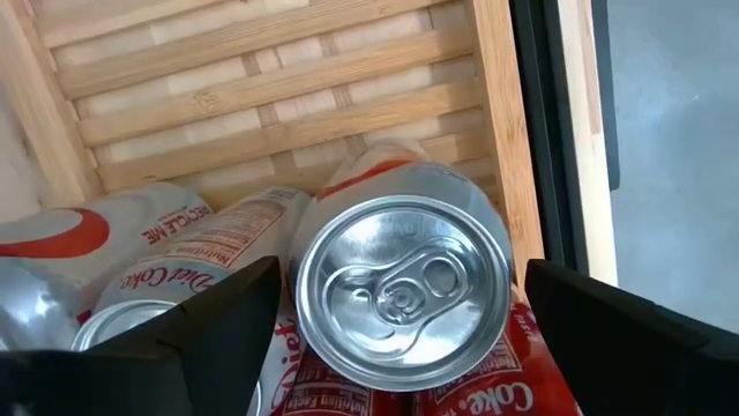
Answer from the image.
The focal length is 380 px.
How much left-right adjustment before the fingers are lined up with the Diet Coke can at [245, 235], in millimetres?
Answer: Looks like 58 millimetres to the left.
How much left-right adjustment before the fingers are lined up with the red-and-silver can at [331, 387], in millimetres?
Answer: Looks like 25 millimetres to the left.
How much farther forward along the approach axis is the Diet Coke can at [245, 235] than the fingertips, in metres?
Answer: 0.026 metres along the approach axis.
